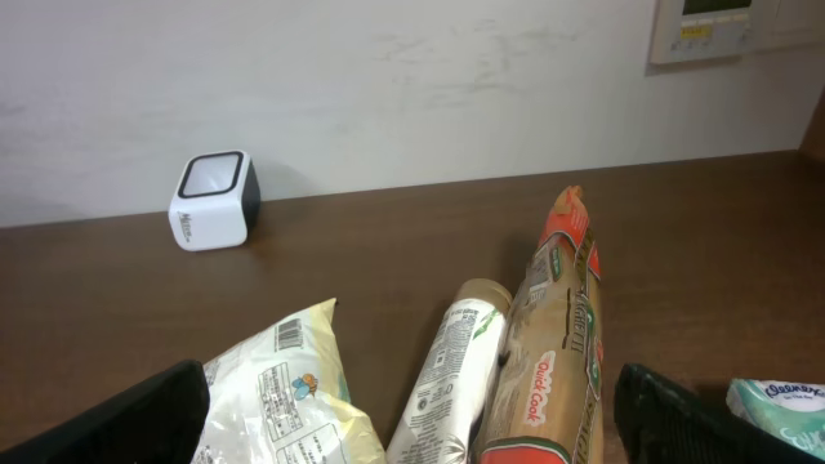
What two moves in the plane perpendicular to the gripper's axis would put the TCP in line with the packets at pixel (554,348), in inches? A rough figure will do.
right: 3, down: 4

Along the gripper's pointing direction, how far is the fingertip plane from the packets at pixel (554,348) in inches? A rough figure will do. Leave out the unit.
5

